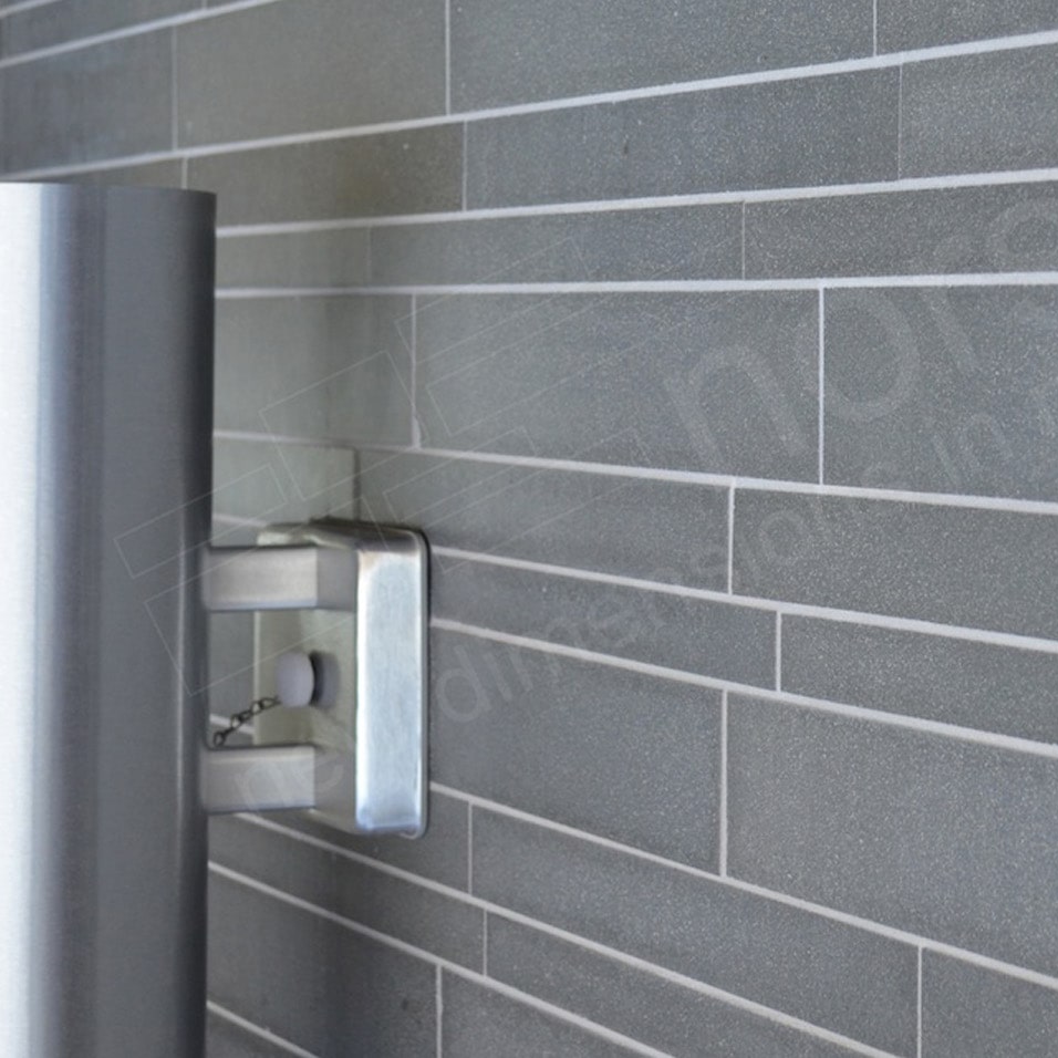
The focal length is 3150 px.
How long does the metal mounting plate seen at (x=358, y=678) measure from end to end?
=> ~9.7 cm
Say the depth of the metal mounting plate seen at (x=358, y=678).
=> ~98.2 cm
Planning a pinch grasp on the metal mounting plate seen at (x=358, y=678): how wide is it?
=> ~5.3 cm
